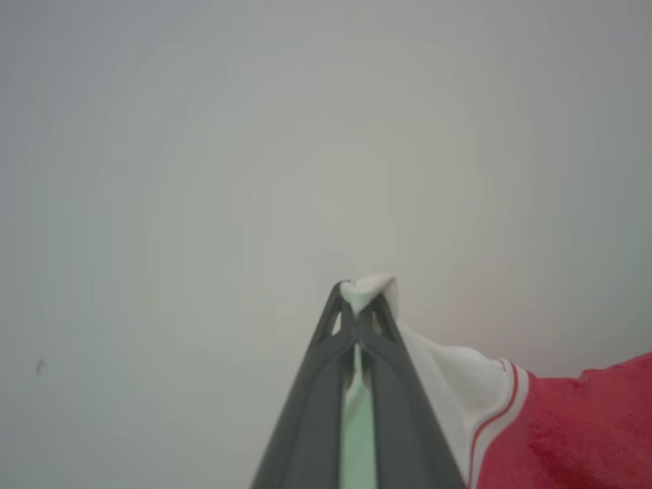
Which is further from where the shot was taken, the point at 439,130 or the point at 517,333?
the point at 439,130

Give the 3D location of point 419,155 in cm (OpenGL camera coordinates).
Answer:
(8.2, 7.9, -28.7)

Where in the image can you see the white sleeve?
[457, 380]

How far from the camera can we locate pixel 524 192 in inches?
11.06

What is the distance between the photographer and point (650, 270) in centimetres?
27.2

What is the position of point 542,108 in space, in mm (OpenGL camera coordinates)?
(200, 126, -283)

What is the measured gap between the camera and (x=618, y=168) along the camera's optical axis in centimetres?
28.5

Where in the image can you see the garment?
(640, 421)

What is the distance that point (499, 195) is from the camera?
0.28 meters

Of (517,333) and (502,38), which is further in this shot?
(502,38)

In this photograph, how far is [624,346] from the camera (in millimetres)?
257

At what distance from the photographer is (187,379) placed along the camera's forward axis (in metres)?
0.25

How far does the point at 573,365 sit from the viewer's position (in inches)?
9.65

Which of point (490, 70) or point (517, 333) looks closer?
point (517, 333)

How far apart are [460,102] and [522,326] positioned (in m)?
0.20

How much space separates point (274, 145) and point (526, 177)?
226mm

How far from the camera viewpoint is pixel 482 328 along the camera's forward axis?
234mm

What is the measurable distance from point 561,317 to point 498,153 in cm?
14.9

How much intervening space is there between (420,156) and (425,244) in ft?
0.26
